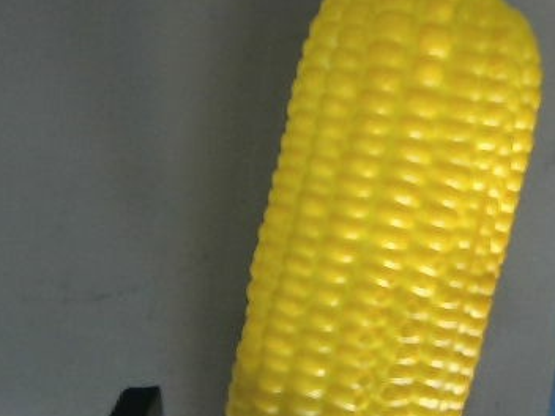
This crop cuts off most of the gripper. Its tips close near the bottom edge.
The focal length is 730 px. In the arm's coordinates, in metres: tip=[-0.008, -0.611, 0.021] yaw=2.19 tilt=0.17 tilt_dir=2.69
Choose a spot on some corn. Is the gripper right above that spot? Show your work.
Corn: at (407, 144)
Going straight down, the gripper lands at: (379, 401)
Error right in the image ≈ -0.001 m
Error up in the image ≈ 0.057 m
Image right, in the arm's axes = (cos(yaw), sin(yaw)) = (cos(2.19), sin(2.19)) = (-0.580, 0.814)
Image up, in the arm's axes = (-sin(yaw), cos(yaw)) = (-0.814, -0.580)
Move = error right × image right + error up × image up = -0.001 × (-0.580, 0.814) + 0.057 × (-0.814, -0.580) = (-0.046, -0.034) m
Target = tip + move = (-0.008, -0.611) + (-0.046, -0.034) = (-0.054, -0.645) m
Length of the move = √((-0.046)² + (-0.034)²) = 0.057 m
Lined up (within 0.02 m)? 0.057 ≥ 0.02, so no
